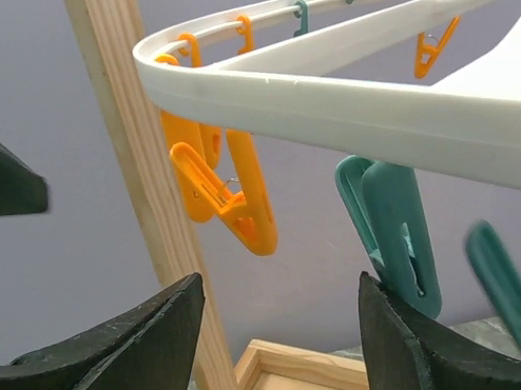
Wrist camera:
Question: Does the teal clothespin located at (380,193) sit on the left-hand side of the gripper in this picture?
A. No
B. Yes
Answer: A

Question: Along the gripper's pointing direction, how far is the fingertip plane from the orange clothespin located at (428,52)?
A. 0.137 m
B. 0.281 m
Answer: B

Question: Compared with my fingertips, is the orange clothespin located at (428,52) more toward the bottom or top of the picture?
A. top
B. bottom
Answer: A

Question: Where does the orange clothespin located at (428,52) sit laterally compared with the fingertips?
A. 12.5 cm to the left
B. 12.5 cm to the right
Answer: B

